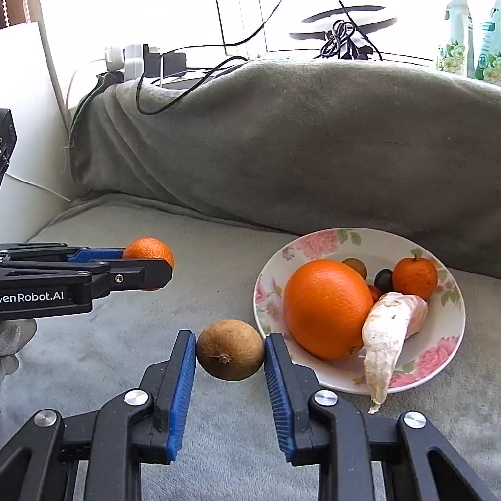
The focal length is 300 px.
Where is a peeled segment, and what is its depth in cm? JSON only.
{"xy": [388, 337], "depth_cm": 14.7}
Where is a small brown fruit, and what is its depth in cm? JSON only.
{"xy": [230, 349], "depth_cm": 10.9}
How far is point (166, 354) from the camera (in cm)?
24.1
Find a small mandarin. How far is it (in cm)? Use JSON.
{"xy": [413, 276], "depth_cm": 20.3}
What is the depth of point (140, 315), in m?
0.282
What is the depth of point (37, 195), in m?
0.461
